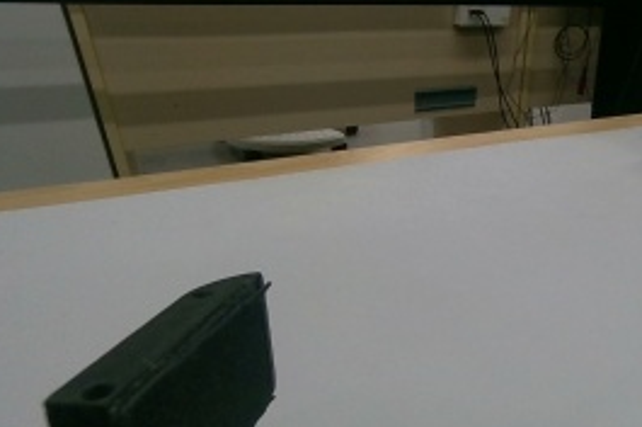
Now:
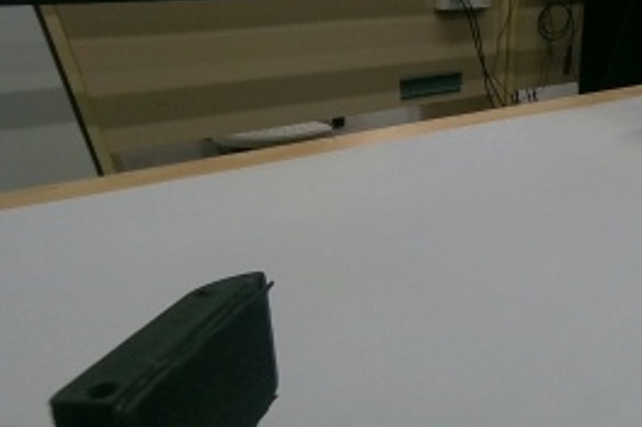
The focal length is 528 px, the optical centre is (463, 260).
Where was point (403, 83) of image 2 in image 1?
[418, 95]
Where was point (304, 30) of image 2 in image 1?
[323, 39]
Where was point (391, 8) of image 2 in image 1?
[410, 22]
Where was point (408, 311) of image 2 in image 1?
[417, 335]
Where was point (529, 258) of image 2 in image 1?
[540, 286]
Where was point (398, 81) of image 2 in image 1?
[413, 93]
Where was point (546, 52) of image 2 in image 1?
[561, 71]
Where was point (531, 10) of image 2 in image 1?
[549, 30]
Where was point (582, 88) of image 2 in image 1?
[596, 111]
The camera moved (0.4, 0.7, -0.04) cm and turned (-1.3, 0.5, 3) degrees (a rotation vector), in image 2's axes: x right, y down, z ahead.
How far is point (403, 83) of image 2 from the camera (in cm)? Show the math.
Match in image 1: (418, 95)
Lens distortion: small
With the camera's turn undone = (418, 95) rotated by (1.3, -0.5, -3) degrees = (404, 84)
Disparity in x = 404 - 403 = 1 px, too small to triangulate
Depth by eye: about 156.7 cm
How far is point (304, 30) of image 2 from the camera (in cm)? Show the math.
Match in image 1: (323, 39)
Lens distortion: small
With the camera's turn undone = (323, 39) rotated by (1.3, -0.5, -3) degrees = (305, 32)
Disparity in y = 32 - 30 = 2 px, too small to triangulate
Depth by eye: about 135.0 cm
